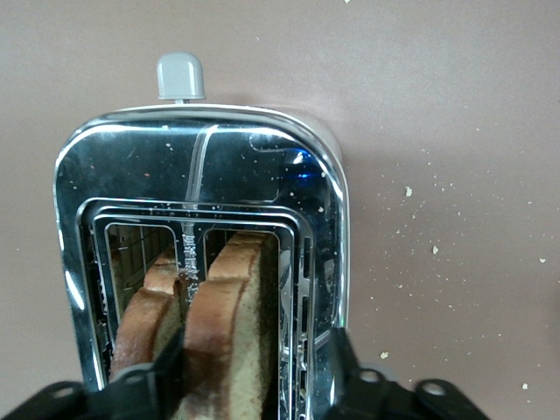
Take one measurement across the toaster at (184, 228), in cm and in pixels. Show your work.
Real size ~ 14.7 cm
Edges: (56, 210), (349, 252)
Apparent size = sqrt((349 - 56)**2 + (252 - 210)**2) = 296 px
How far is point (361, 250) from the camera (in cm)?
34.5
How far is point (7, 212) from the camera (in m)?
0.387
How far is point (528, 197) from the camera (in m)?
0.310
